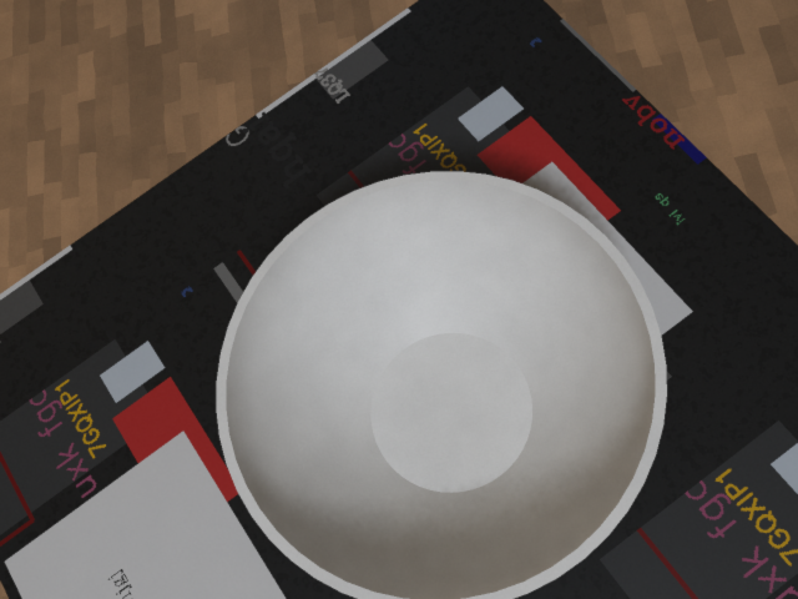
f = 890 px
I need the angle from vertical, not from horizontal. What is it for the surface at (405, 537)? 43 degrees.
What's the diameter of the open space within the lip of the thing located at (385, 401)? 174 millimetres.
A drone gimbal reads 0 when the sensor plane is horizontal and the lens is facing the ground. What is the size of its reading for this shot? 22 degrees.
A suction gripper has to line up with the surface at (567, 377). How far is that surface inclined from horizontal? 43 degrees.
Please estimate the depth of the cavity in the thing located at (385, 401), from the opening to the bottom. 66 millimetres.
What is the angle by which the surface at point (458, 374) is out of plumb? 90 degrees.
